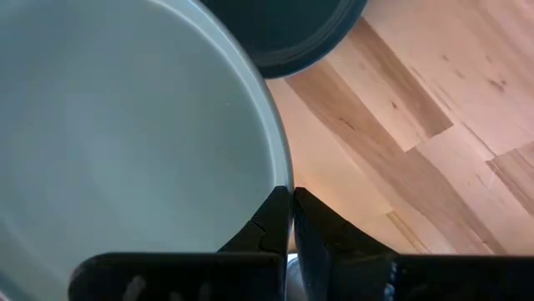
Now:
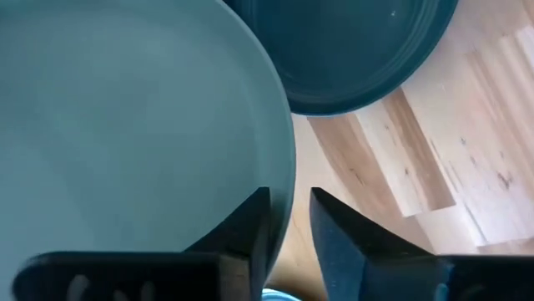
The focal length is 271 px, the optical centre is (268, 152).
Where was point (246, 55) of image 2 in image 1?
[160, 38]
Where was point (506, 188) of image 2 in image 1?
[502, 92]
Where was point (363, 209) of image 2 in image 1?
[363, 155]
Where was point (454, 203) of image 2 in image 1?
[451, 124]
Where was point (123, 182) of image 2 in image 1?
[102, 190]
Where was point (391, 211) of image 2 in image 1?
[390, 149]
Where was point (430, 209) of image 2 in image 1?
[429, 136]
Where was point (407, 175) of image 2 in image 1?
[396, 109]
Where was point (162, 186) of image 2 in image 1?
[134, 185]
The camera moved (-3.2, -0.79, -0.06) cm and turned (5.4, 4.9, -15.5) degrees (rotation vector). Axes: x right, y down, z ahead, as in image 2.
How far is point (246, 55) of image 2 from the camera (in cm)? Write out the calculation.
In image 1: (160, 38)
Lens distortion: small
With the camera's turn undone = (160, 38) rotated by (-5.4, -4.9, 15.5) degrees = (169, 36)
Parallax in x = 169 − 246 = -77 px
Pixels from centre = 169 − 268 = -99 px
Depth = (focal length × move right − pixels from centre × move ahead) / parallax = (271 × (-3.2) − (-99) × (-0.06)) / (-77) = (-867.2 − 5.94) / (-77) = -873.14 / (-77) = 11.3 cm
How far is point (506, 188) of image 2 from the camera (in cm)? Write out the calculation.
In image 1: (502, 92)
Lens distortion: small
With the camera's turn undone = (502, 92) rotated by (-5.4, -4.9, 15.5) degrees = (467, 178)
Parallax in x = 467 − 506 = -39 px
Pixels from centre = 467 − 268 = 199 px
Depth = (focal length × move right − pixels from centre × move ahead) / parallax = (271 × (-3.2) − 199 × (-0.06)) / (-39) = (-867.2 − (-11.94)) / (-39) = -855.26 / (-39) = 21.9 cm
